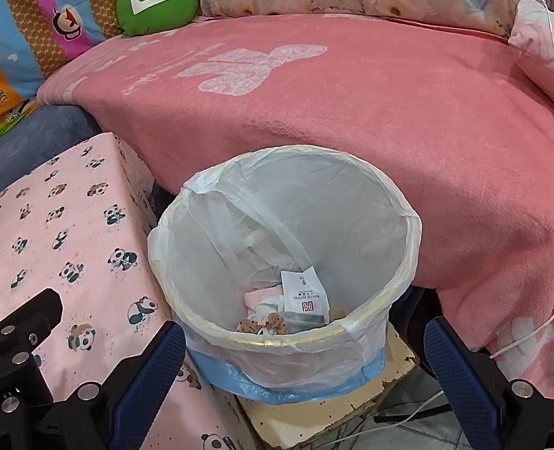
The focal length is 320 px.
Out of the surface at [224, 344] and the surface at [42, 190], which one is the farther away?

the surface at [42, 190]

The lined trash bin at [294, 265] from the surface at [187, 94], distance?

approximately 33.0 cm

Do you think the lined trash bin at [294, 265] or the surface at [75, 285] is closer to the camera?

the surface at [75, 285]

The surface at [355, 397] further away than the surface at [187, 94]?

no

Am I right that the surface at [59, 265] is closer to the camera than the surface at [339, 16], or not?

yes

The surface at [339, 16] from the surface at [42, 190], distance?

approximately 89.6 cm

